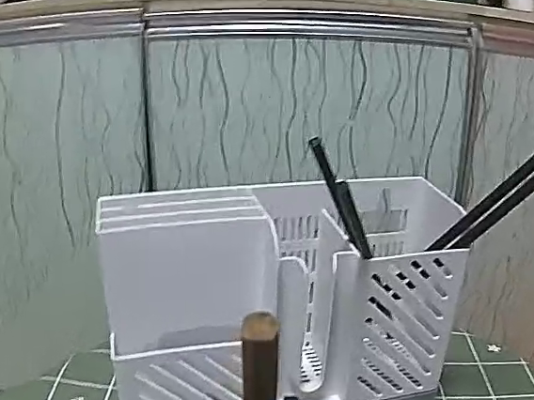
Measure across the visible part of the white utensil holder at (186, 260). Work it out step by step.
True span ≈ 23.7 cm
Opposite edges: (112, 337), (459, 298)
Apparent span = √((459 − 112)² + (337 − 298)²) = 349 px
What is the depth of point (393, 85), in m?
0.736
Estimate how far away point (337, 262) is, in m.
0.351
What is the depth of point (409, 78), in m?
0.729
